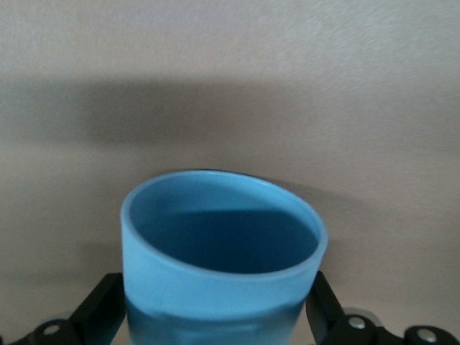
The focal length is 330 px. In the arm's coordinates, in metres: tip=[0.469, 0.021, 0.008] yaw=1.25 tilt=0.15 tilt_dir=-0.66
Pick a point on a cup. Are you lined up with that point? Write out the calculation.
Cup: at (223, 247)
Where the gripper would land: (217, 273)
Error right in the picture ~ 0.003 m
Error up in the picture ~ 0.015 m
Picture right, in the arm's axes = (cos(yaw), sin(yaw)) = (cos(1.25), sin(1.25)) = (0.315, 0.949)
Picture up, in the arm's axes = (-sin(yaw), cos(yaw)) = (-0.949, 0.315)
Move = error right * picture right + error up * picture up = 0.003 * (0.315, 0.949) + 0.015 * (-0.949, 0.315) = (-0.013, 0.008) m
Goal = tip + move = (0.469, 0.021) + (-0.013, 0.008) = (0.456, 0.029) m
Distance to move = sqrt((-0.013)**2 + 0.008**2) = 0.015 m
Lined up (within 0.02 m)? 0.015 < 0.02, so yes
